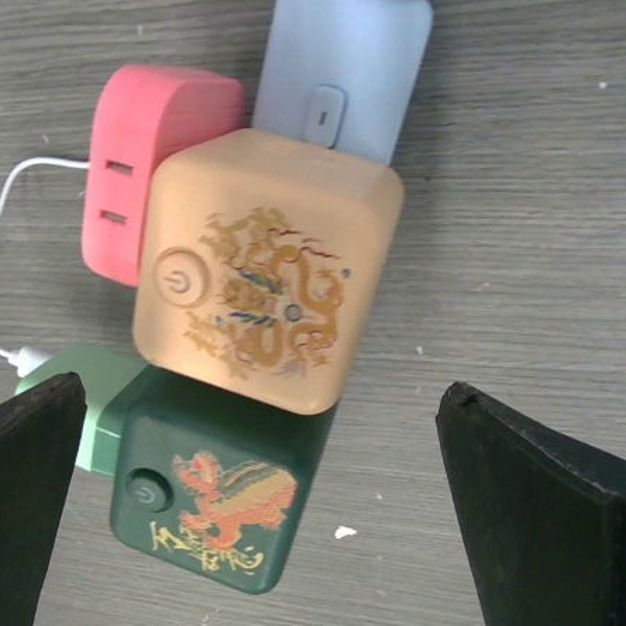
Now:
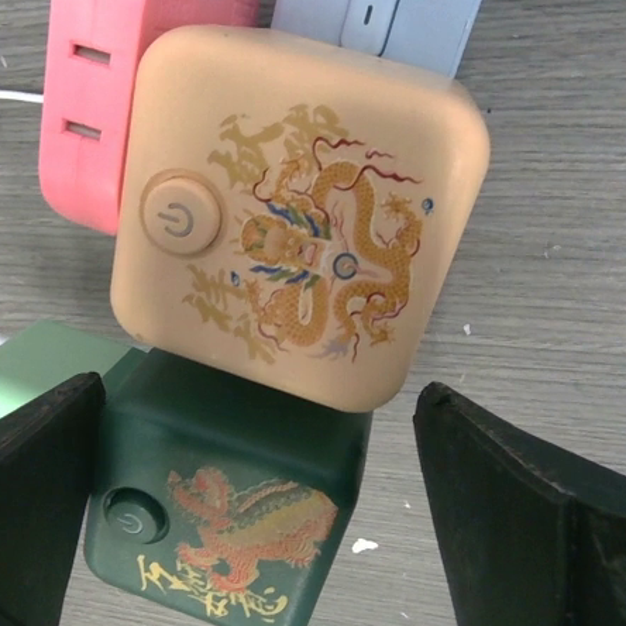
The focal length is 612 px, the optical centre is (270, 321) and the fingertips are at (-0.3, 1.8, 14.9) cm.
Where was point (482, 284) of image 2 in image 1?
[430, 313]
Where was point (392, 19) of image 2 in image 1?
[341, 120]
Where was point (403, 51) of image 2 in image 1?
[351, 144]
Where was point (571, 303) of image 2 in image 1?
[501, 329]
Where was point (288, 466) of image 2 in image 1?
[260, 451]
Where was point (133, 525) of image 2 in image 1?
[147, 496]
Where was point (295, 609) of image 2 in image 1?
[270, 563]
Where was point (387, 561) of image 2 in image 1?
[364, 546]
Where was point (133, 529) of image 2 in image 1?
[147, 499]
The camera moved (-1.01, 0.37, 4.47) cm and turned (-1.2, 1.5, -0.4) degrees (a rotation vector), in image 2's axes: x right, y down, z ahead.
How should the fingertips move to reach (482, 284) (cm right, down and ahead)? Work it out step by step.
Match in image 1: (430, 313)
Lens distortion: small
Corrected for the turn = (430, 313) rotated by (1.2, -1.5, 0.4) degrees = (413, 301)
Disparity in x = 413 - 482 = -69 px
Pixels from centre = 413 - 270 = 143 px
Depth = (focal length · move right - pixels from centre · move ahead) / disparity = (612 · (-1.01) - 143 · 4.47) / (-69) = (-618.12 - 639.21) / (-69) = -1257.33 / (-69) = 18.2 cm
Right of the camera = (x - centre x) · depth / focal length = (482 - 270) · 18.2 / 612 = 6.3 cm
Down from the camera = (y - centre y) · depth / focal length = (284 - 321) · 18.2 / 612 = -1.1 cm
Offset = (right, down, depth) - fingertips = (6.3, -1.1, 18.2) - (-0.3, 1.8, 14.9) = (6.6, -2.9, 3.3) cm
Would the fingertips close on that exact spot? no
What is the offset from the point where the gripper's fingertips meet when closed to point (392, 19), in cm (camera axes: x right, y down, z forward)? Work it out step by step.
Match in image 1: (341, 120)
Lens distortion: small
Corrected for the turn = (341, 120) rotated by (1.2, -1.5, 0.4) degrees = (327, 107)
Disparity in y = 107 - 19 = 88 px
Pixels from centre = 107 - 321 = -214 px
Depth = (focal length · move down - pixels from centre · move ahead) / disparity = (612 · 0.37 - (-214) · 4.47) / 88 = (226.44 - (-956.58)) / 88 = 1183.02 / 88 = 13.4 cm
Right of the camera = (x - centre x) · depth / focal length = (392 - 270) · 13.4 / 612 = 2.7 cm
Down from the camera = (y - centre y) · depth / focal length = (19 - 321) · 13.4 / 612 = -6.6 cm
Offset = (right, down, depth) - fingertips = (2.7, -6.6, 13.4) - (-0.3, 1.8, 14.9) = (3.0, -8.4, -1.5) cm
Would the fingertips close on that exact spot? no
